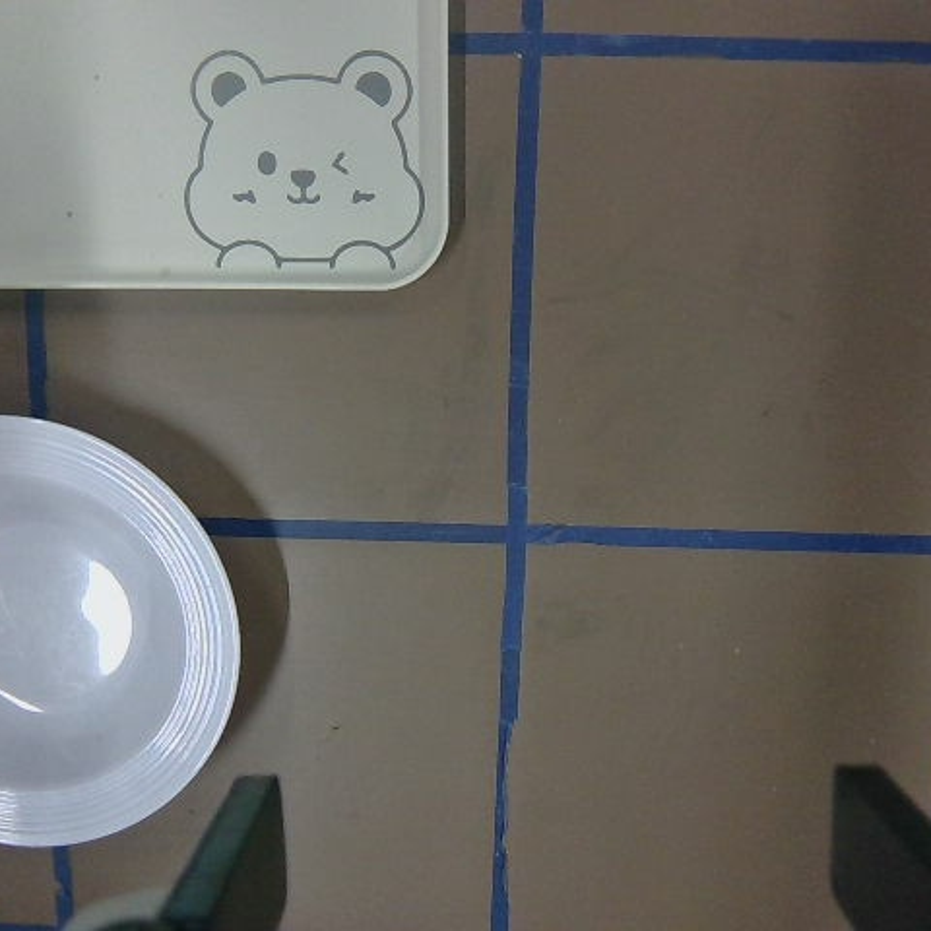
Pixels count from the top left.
Operator: What's the sideways correction so the jaws line up with the plate at pixel (x=51, y=631), in m?
Robot: left: 0.243 metres
Operator: How far must the end effector move forward until its tips are level with the plate at pixel (x=51, y=631), in m?
Robot: 0.312 metres
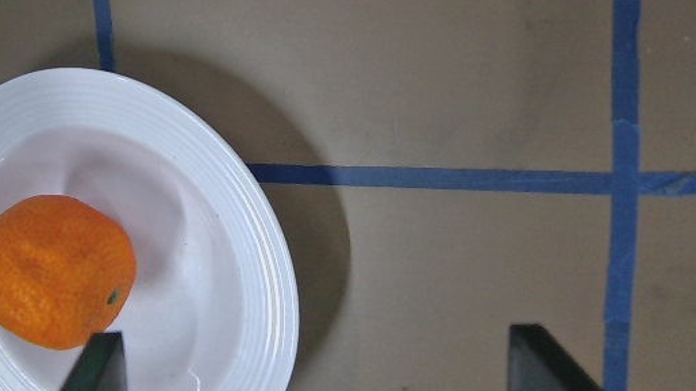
Operator: What's the sideways correction so the jaws line up with the plate at pixel (x=207, y=321), in m?
Robot: left: 0.044 metres
Operator: How far must the end effector move forward until its tips are level with the orange, in m?
Robot: 0.118 metres
